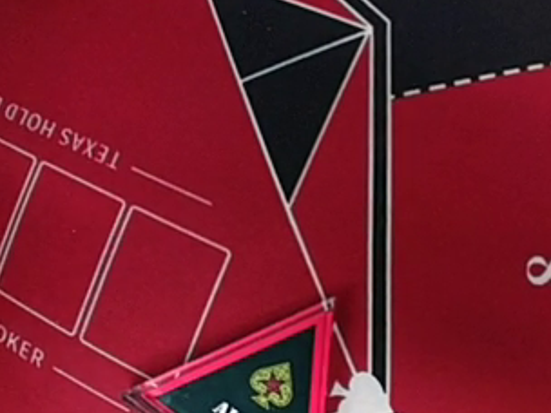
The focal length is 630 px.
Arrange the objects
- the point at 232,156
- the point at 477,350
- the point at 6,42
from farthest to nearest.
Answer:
the point at 6,42 → the point at 232,156 → the point at 477,350

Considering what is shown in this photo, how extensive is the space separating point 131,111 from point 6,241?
0.06 meters

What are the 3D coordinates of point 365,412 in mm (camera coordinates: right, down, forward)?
(24, 58, 169)

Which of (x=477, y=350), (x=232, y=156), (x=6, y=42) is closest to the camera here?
(x=477, y=350)

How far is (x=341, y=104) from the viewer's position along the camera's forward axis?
181 millimetres

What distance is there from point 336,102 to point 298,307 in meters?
0.06

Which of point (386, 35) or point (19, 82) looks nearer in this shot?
point (386, 35)

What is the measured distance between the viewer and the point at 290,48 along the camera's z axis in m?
0.19

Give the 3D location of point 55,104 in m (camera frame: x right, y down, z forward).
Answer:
(-0.074, -0.033, 0.200)

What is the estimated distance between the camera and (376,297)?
173mm

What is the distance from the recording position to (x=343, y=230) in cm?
17.7

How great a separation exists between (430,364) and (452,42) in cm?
9.5

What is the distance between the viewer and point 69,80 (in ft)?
0.66

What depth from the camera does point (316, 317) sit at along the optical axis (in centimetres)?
17.2

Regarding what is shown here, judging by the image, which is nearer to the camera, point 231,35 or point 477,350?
point 477,350

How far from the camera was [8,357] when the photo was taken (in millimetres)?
193

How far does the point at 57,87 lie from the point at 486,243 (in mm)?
146

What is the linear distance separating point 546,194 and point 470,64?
1.76 inches

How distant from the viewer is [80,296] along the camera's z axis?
0.19 metres

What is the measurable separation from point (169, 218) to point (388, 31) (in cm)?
8.6

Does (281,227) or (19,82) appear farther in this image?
(19,82)

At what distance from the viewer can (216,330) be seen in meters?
0.18

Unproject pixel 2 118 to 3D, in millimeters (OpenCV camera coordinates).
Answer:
(-95, -30, 203)
